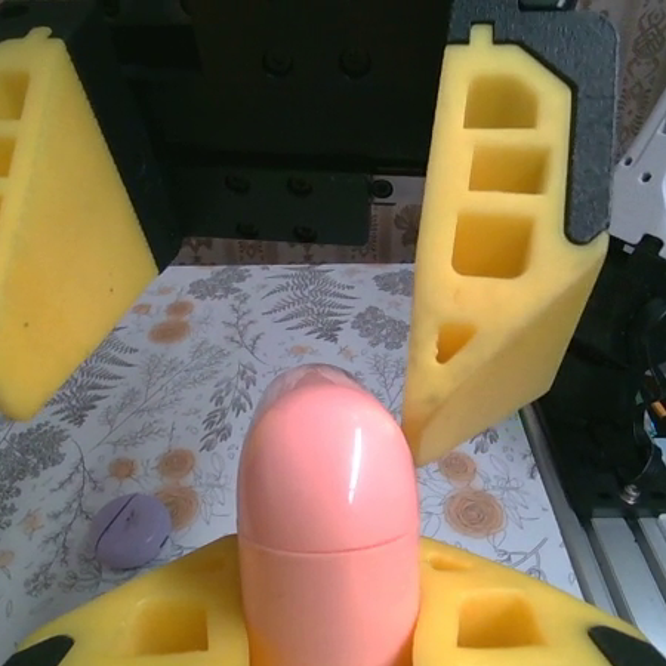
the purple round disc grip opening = 0.048 m
